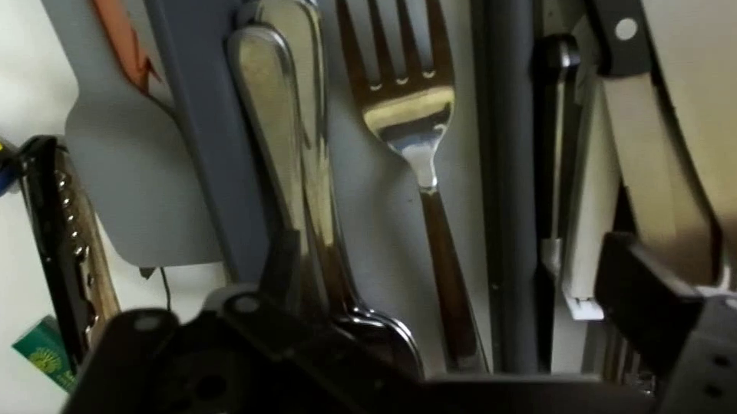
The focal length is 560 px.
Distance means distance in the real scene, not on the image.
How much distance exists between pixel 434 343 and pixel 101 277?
0.567 feet

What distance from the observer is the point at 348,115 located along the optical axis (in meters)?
0.232

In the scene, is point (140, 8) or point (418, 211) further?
point (418, 211)

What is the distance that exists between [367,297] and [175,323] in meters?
0.171

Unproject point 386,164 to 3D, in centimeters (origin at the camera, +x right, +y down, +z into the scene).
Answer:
(0.8, -1.8, 24.2)

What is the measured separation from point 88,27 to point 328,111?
0.327 ft

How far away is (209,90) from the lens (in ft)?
0.656

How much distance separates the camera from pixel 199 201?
0.811 feet

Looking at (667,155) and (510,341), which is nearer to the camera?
(667,155)

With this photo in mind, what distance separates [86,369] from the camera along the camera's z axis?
0.094m

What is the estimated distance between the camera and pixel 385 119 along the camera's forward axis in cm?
22.7

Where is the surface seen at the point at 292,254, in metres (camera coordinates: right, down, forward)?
(-0.019, 0.012, 0.140)

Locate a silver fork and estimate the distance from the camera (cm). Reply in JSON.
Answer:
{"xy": [410, 113], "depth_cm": 22.6}

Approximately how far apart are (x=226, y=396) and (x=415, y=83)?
144 mm

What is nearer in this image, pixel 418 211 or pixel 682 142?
pixel 682 142

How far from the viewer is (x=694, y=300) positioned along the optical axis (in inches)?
5.05

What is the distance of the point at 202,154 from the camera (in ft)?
0.654

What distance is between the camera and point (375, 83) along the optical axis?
8.73 inches
